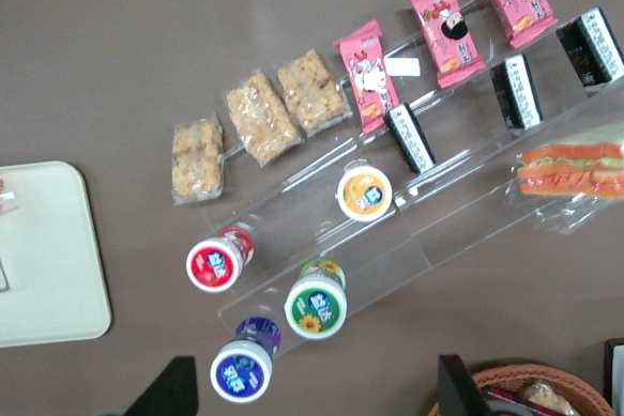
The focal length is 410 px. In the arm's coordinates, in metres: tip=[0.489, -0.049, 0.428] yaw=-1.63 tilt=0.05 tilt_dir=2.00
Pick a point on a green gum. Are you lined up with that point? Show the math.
Green gum: pixel (317, 306)
Where the gripper would land: (354, 209)
Error right in the picture ≈ -0.028 m
Error up in the picture ≈ -0.057 m
Picture right, in the arm's axes = (cos(yaw), sin(yaw)) = (cos(-1.63), sin(-1.63)) = (-0.059, -0.998)
Picture up, in the arm's axes = (-sin(yaw), cos(yaw)) = (0.998, -0.059)
Move = error right × picture right + error up × picture up = -0.028 × (-0.059, -0.998) + (-0.057) × (0.998, -0.059) = (-0.055, 0.031) m
Target = tip + move = (0.489, -0.049) + (-0.055, 0.031) = (0.434, -0.018) m
Distance to move = √((-0.055)² + 0.031²) = 0.063 m
Lined up (within 0.02 m)? 0.063 ≥ 0.02, so no
